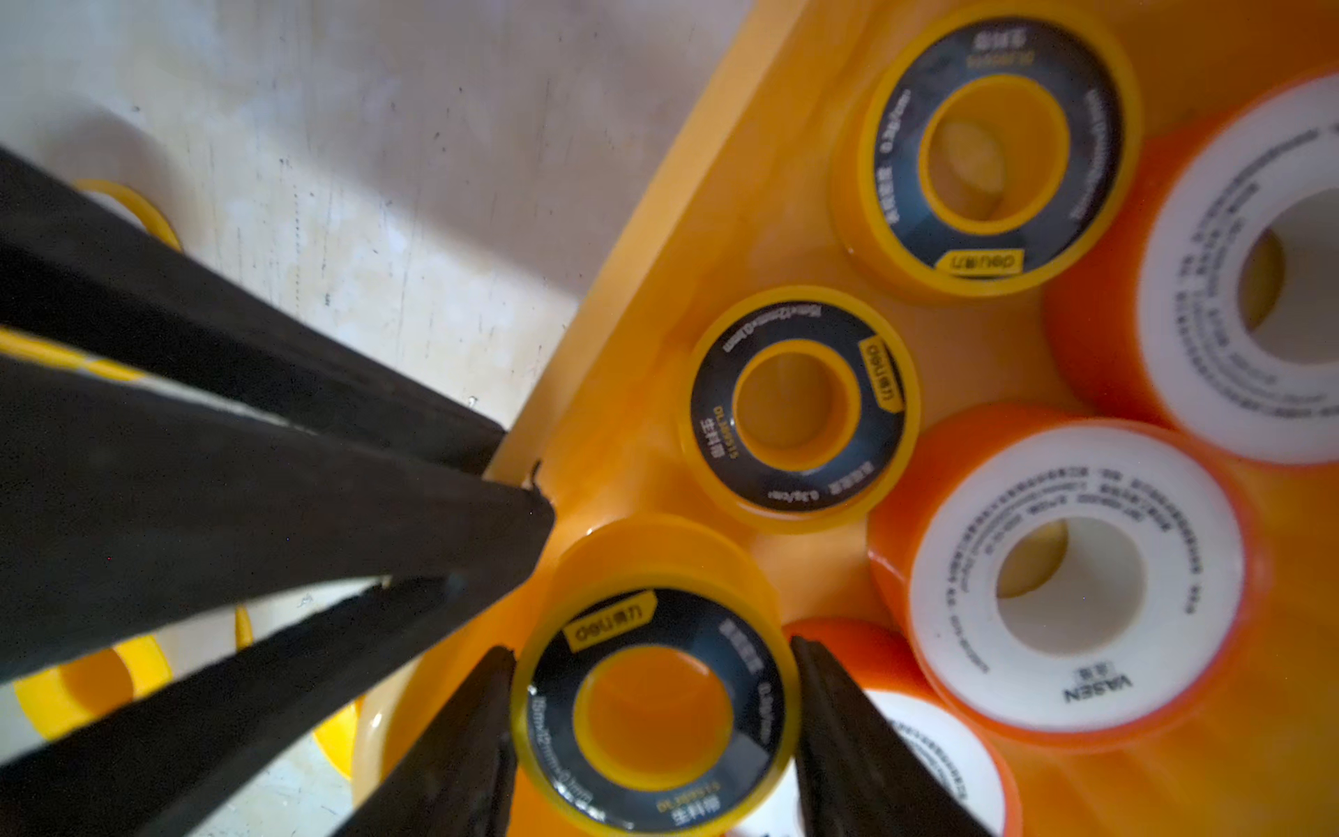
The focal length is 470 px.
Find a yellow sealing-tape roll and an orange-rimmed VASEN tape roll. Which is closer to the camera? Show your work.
Yellow sealing-tape roll: at (694, 762), depth ≈ 9.2 cm
Orange-rimmed VASEN tape roll: at (1067, 556), depth ≈ 11.7 cm
Comparison: 9.2 < 11.7
Answer: yellow sealing-tape roll
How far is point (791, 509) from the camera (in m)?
0.11
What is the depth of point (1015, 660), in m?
0.11
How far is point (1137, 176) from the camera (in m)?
0.10
